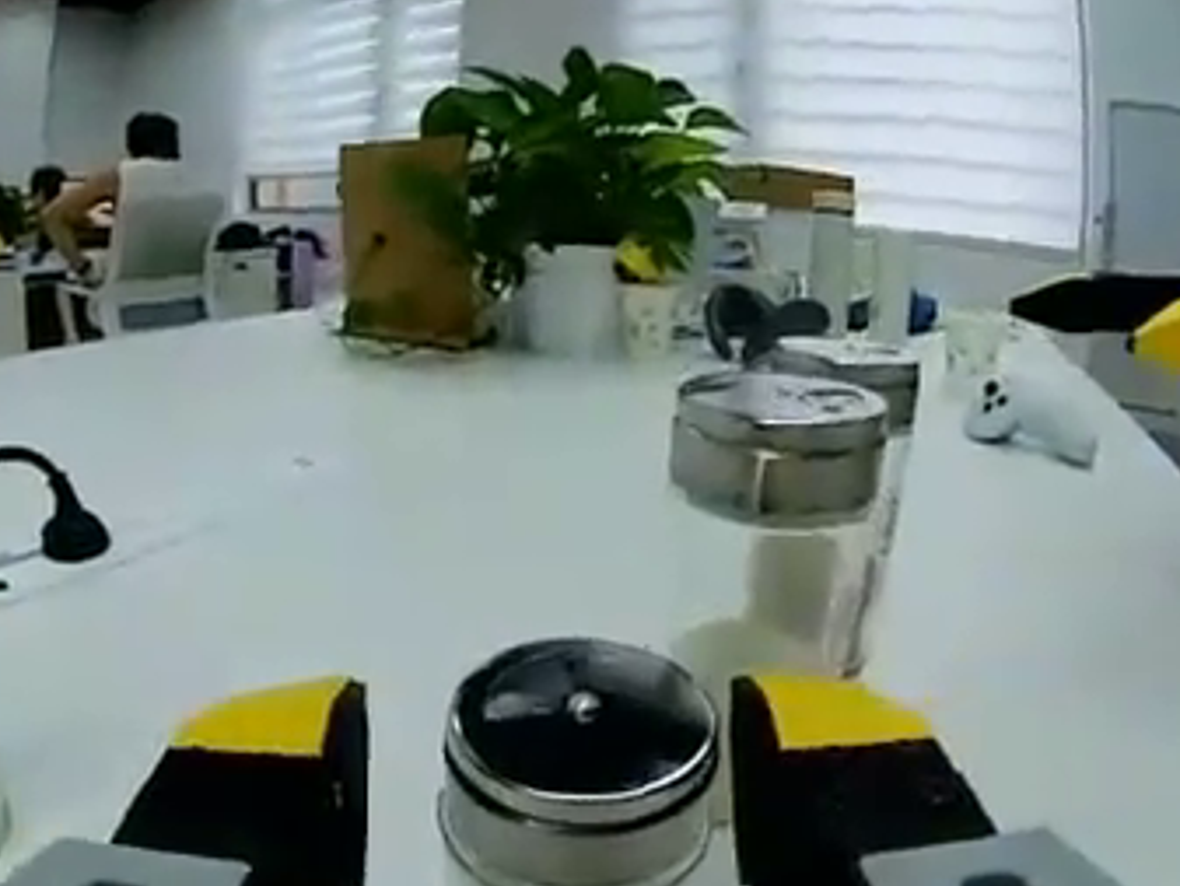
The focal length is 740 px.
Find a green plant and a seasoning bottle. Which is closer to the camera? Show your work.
Green plant: pixel (597, 159), depth ≈ 79.6 cm
Seasoning bottle: pixel (582, 744), depth ≈ 9.7 cm
Compare the depths: 9.7 < 79.6
Closer to the camera: seasoning bottle
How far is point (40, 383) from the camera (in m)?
0.620
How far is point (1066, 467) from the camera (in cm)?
48.0
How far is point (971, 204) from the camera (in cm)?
201.5
